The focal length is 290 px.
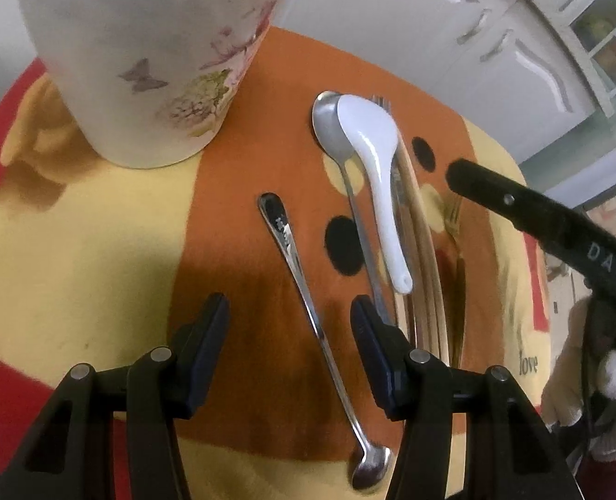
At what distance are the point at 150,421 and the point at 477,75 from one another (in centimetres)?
71.8

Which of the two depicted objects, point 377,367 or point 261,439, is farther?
point 261,439

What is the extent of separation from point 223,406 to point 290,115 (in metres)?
0.177

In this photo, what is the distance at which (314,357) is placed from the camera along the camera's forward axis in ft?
0.450

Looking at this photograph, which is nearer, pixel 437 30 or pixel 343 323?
pixel 343 323

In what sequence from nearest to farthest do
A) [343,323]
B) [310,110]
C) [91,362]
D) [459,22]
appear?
[91,362] < [343,323] < [310,110] < [459,22]

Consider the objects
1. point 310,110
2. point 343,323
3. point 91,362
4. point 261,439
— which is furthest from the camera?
point 310,110

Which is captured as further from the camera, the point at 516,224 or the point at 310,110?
the point at 310,110

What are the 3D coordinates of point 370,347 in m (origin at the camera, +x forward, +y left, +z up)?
(0.092, -0.022, -0.033)

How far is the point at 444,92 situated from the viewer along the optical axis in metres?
0.529

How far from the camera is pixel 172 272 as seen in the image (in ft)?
0.400

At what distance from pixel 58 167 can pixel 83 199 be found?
0.030 m

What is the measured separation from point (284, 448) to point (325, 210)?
13.3 cm

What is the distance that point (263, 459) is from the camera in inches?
4.36

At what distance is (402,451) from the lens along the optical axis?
2.00 inches

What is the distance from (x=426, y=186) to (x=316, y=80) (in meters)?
0.123

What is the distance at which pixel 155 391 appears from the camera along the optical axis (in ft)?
0.198

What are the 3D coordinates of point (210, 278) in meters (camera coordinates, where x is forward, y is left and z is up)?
(0.129, 0.045, -0.014)

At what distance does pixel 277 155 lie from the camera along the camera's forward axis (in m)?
0.164

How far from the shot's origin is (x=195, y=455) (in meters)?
0.099

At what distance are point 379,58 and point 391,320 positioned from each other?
543 millimetres

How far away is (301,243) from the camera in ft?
0.500

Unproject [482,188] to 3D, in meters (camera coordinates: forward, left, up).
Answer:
(0.121, -0.088, 0.029)
